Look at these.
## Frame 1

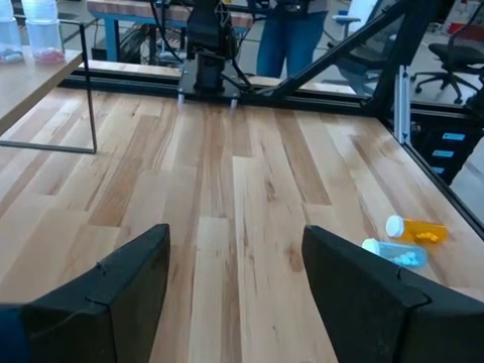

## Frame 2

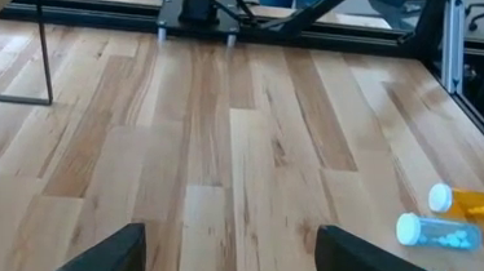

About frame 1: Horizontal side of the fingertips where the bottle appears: right
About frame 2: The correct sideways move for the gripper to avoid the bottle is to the left.
